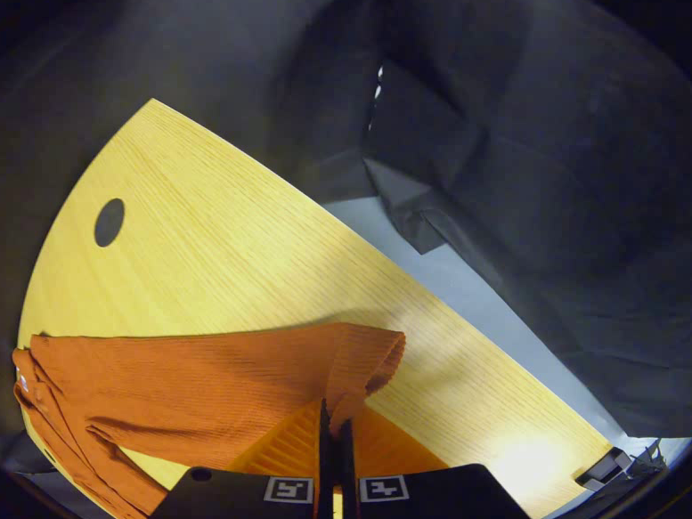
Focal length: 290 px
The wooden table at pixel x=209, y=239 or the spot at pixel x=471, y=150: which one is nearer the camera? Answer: The wooden table at pixel x=209, y=239
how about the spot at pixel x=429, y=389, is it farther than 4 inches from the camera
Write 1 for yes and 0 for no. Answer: 1
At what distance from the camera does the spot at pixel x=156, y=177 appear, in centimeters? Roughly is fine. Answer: 22 centimeters
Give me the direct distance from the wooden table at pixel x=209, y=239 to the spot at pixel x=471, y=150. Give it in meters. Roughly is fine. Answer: 0.45 meters
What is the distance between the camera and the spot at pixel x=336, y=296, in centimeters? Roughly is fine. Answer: 17 centimeters
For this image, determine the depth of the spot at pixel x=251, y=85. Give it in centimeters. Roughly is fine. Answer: 33 centimeters
